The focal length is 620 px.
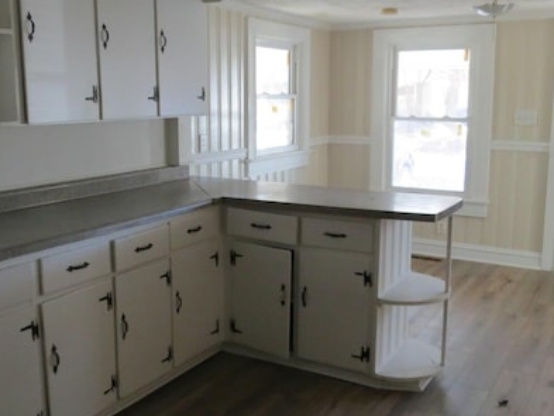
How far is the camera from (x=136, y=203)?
3150 mm

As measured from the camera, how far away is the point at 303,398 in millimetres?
3082

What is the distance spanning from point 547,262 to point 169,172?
137 inches

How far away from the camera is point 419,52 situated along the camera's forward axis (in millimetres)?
5809

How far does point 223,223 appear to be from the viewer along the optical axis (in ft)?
11.3

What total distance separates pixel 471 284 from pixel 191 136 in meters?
2.59

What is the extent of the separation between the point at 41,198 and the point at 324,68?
3.70 meters

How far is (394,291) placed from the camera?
320 cm

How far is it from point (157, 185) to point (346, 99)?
2963 mm

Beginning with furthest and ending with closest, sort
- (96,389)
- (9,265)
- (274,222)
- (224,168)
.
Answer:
(224,168) → (274,222) → (96,389) → (9,265)

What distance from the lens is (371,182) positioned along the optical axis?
621cm

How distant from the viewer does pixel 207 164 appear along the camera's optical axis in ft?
14.2

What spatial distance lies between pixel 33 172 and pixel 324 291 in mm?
1612

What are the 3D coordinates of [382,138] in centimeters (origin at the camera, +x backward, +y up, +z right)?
(-608, 68, 103)

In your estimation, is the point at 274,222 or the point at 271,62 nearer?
the point at 274,222

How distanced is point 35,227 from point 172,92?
1.29 meters

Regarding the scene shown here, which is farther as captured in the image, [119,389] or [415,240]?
[415,240]

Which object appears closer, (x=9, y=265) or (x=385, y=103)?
(x=9, y=265)

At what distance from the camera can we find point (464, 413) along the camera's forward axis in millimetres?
2973

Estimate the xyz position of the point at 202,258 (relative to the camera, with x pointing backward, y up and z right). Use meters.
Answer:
(-3.32, -0.27, -0.40)

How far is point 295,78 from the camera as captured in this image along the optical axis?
5.52 m

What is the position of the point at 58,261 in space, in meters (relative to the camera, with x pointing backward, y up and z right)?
(-2.46, -0.22, -0.88)

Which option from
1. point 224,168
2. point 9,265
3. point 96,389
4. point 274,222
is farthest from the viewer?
point 224,168
